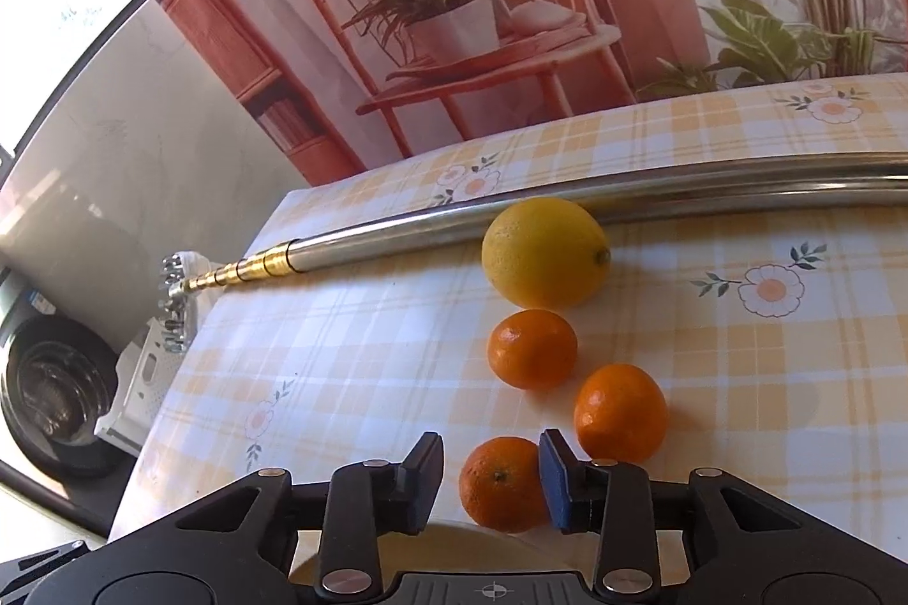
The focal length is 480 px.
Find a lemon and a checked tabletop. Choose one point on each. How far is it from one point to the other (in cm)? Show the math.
Lemon: at (544, 253), depth ≈ 20.5 cm
Checked tabletop: at (830, 395), depth ≈ 15.0 cm
Gap across the image ≈ 12.3 cm
Depth gap = 20.5 - 15.0 = 5.5 cm
Distance = √(gap across the image² + depth gap²) = √(12.3² + 5.5²) = 13.5 cm
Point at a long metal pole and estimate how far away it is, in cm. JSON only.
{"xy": [702, 184], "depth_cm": 21.1}
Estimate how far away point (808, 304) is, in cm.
17.4
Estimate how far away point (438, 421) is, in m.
0.233
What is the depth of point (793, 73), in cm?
44.9
